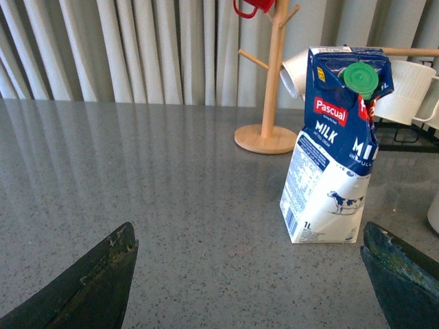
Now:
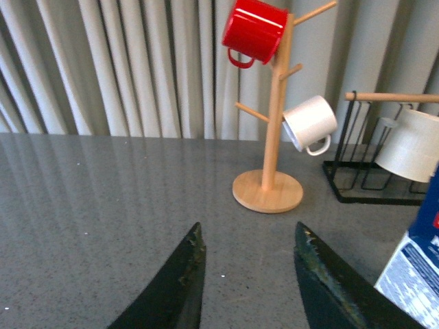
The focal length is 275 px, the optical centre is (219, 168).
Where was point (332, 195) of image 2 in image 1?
hidden
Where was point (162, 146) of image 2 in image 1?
[165, 110]
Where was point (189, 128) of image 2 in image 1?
[191, 95]
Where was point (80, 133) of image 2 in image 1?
[85, 100]
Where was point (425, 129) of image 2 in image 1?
[408, 74]
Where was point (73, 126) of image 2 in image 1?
[79, 94]
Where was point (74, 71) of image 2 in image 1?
[82, 37]
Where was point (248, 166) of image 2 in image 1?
[248, 123]
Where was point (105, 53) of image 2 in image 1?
[113, 18]
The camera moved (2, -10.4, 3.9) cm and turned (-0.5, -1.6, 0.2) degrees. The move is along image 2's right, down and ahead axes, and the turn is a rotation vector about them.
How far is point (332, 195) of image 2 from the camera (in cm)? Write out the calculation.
Same point in image 1: hidden, so can't triangulate
Depth ≈ 50.1 cm
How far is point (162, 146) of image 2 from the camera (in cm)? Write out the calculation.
Same point in image 1: (165, 110)
Lens distortion: small
With the camera's turn undone = (165, 110) rotated by (0.5, 1.6, -0.2) degrees = (173, 108)
Disparity in y = 108 − 146 = -38 px
Pixels from centre = 108 − 168 = -60 px
Depth = (focal length × move down − pixels from centre × move ahead) ÷ disparity = (275 × (-10.4) − (-60) × 3.9) ÷ (-38) = (-2860 − (-234)) ÷ (-38) = -2626 ÷ (-38) = 69.1 cm
